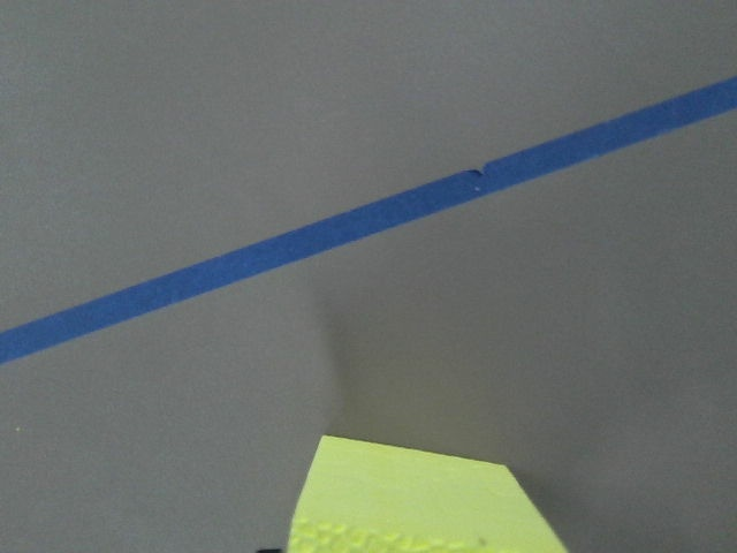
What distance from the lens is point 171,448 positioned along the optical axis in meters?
0.173

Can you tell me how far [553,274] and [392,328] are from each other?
0.055 meters

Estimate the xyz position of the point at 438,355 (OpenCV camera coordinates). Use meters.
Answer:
(0.022, 0.025, 0.172)

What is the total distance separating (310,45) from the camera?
0.172 metres

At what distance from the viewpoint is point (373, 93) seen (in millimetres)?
172

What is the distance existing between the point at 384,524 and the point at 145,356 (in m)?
0.100

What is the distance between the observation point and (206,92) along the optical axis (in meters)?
0.173

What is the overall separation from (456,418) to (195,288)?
0.094 meters

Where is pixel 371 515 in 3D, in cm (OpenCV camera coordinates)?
(0.1, 5.2, 11.7)

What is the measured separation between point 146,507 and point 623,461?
0.155 metres

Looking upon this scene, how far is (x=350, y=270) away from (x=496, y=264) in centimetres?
4.7

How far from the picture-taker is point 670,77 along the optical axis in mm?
171

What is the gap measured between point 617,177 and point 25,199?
19.1 centimetres

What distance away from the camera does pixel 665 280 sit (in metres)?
0.171

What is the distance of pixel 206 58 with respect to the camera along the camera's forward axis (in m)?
0.173

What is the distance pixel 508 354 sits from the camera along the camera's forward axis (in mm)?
172

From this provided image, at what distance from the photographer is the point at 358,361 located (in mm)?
172

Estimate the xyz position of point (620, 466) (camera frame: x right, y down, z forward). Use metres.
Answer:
(0.081, 0.060, 0.171)
